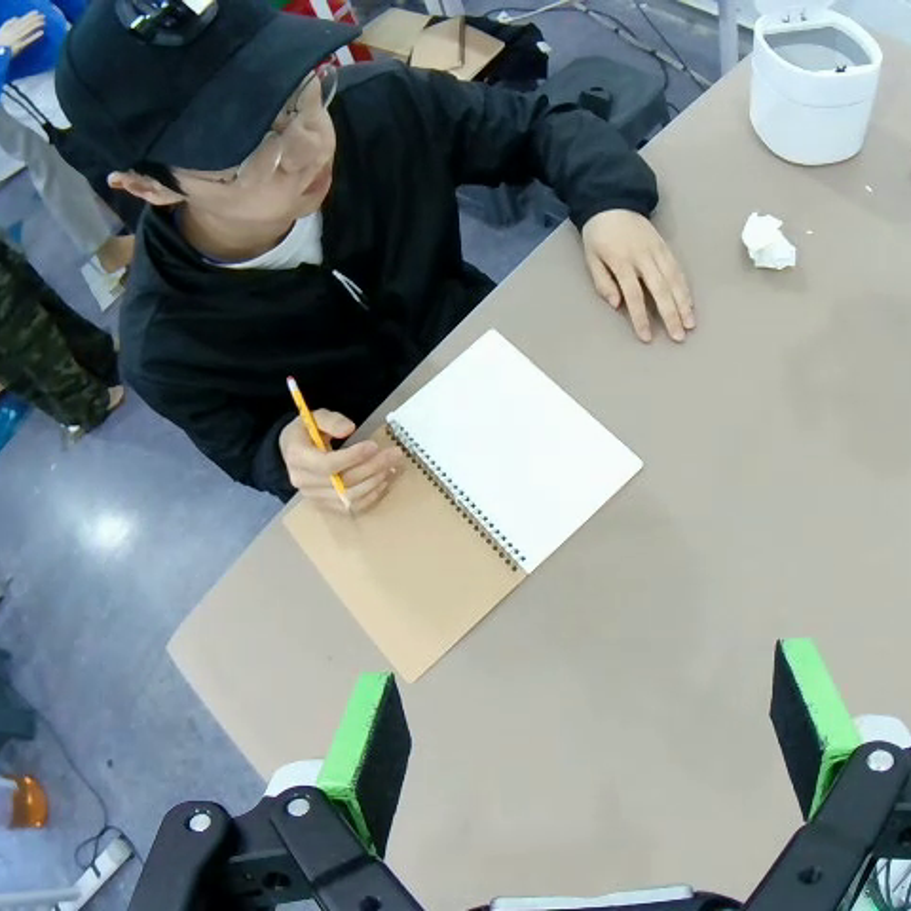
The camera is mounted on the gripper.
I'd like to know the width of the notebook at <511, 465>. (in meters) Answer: 0.279 meters
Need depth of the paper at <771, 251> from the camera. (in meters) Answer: 0.634 meters
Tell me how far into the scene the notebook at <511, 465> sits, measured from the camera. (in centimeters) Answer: 61.4 centimeters
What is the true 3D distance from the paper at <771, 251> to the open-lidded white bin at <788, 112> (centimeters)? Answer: 16.6 centimeters
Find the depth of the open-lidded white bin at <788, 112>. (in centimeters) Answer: 62.9 centimeters
